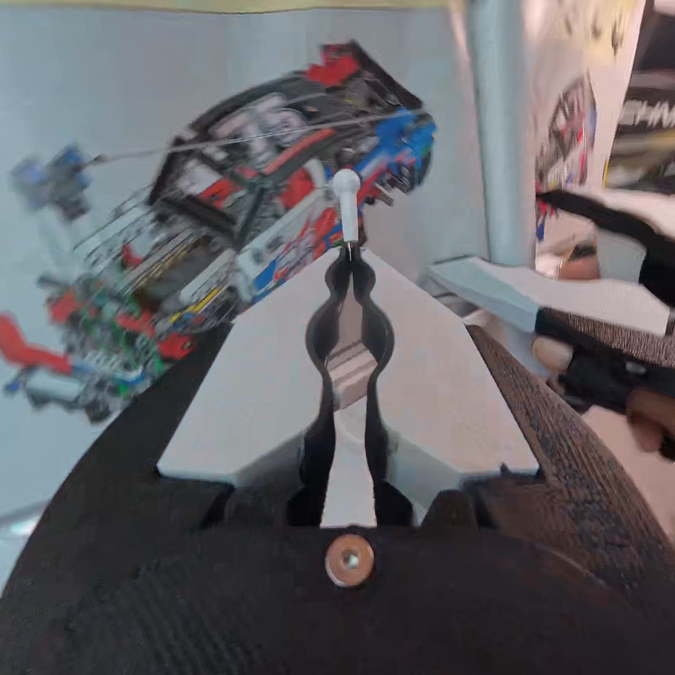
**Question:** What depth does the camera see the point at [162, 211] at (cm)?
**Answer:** It's roughly 14.0 cm from the lens.

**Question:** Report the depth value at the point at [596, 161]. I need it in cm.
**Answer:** Roughly 28.6 cm.

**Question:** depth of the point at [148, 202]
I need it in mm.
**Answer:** It's roughly 138 mm from the lens.

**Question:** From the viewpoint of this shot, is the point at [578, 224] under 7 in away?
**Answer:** no

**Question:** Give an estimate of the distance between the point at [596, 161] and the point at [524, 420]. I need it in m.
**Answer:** Around 0.310 m.

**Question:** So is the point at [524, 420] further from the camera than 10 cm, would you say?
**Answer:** no

